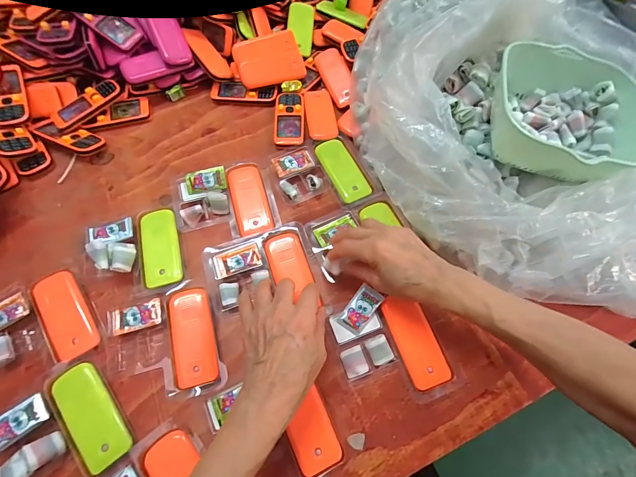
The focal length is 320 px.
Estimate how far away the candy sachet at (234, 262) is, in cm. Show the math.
Edge pixels: (213, 268), (260, 253)
True size across the line of sight ≈ 6.0 cm
Size in the image = √((260 − 213)² + (268 − 253)²) = 49 px
Distance = focal length × true size / size in the image = 320 × 6.0 / 49 = 39.2 cm
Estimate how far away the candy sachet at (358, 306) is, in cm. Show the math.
Edge pixels: (374, 290), (346, 329)
True size across the line of sight ≈ 5.5 cm
Size in the image = √((374 − 346)² + (329 − 290)²) = 48 px
Distance = focal length × true size / size in the image = 320 × 5.5 / 48 = 36.7 cm
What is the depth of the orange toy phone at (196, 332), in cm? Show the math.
Edge pixels: (187, 289), (198, 386)
True size across the line of sight ≈ 11.0 cm
Size in the image = √((198 − 187)² + (386 − 289)²) = 98 px
Distance = focal length × true size / size in the image = 320 × 11.0 / 98 = 35.9 cm
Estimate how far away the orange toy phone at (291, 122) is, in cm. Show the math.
Edge pixels: (289, 93), (289, 145)
True size across the line of sight ≈ 8.2 cm
Size in the image = 145 − 93 = 52 px
Distance = focal length × true size / size in the image = 320 × 8.2 / 52 = 50.5 cm
